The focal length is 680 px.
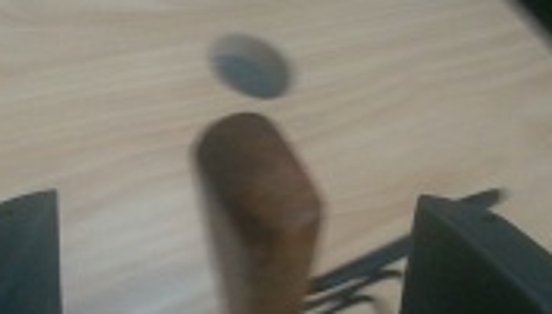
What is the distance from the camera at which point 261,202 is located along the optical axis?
0.237 feet

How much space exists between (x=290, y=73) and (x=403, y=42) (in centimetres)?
9.9

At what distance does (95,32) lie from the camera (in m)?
0.359

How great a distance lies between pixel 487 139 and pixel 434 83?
0.156 feet

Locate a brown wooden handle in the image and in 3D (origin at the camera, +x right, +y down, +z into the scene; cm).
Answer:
(261, 243), at (-0.2, 0.9, 7.3)

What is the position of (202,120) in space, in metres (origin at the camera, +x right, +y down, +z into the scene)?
(-0.039, -0.018, 0.351)

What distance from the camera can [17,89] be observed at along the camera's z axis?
31.6 cm

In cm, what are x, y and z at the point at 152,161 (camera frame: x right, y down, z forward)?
(-6.0, 0.2, 32.2)

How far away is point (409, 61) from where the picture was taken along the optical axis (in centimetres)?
45.3

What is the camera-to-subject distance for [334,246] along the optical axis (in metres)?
0.335

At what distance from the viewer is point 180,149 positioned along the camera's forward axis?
334 millimetres

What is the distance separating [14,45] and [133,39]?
0.065 m

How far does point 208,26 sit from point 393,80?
0.119 metres

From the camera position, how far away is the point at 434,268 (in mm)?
99

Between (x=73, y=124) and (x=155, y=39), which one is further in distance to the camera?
(x=155, y=39)

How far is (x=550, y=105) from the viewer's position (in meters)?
0.483
